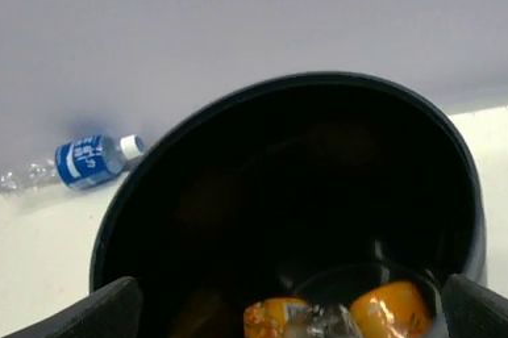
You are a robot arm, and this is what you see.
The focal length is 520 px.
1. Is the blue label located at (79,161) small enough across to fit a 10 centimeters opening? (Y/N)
Y
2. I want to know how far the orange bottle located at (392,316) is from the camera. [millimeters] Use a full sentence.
The orange bottle located at (392,316) appears at a camera distance of 404 millimeters.
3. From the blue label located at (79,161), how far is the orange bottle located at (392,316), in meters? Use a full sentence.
The blue label located at (79,161) and the orange bottle located at (392,316) are 0.500 meters apart.
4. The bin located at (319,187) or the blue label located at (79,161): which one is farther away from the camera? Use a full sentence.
Comparing how far the bin located at (319,187) and the blue label located at (79,161) are from the camera, the farther is the blue label.
